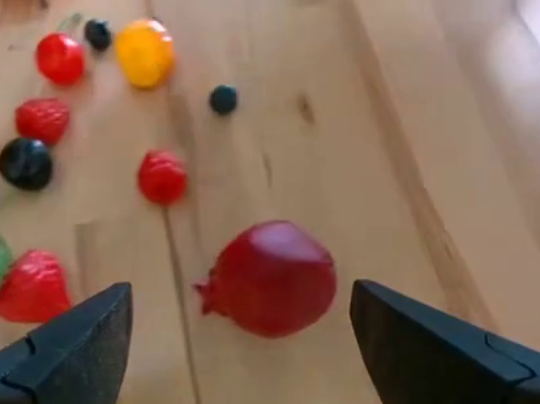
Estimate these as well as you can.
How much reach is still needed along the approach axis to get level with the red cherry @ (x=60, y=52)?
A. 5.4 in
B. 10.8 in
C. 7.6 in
A
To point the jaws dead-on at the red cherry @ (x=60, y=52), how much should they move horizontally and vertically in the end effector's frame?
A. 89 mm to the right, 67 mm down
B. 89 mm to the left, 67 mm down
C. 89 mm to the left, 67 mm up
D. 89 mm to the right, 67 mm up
C
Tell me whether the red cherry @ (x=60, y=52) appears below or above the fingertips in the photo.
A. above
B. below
A
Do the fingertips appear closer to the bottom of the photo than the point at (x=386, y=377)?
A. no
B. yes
A
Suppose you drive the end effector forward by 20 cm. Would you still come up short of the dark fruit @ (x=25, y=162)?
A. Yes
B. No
B
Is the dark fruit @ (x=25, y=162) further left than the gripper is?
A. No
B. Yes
B
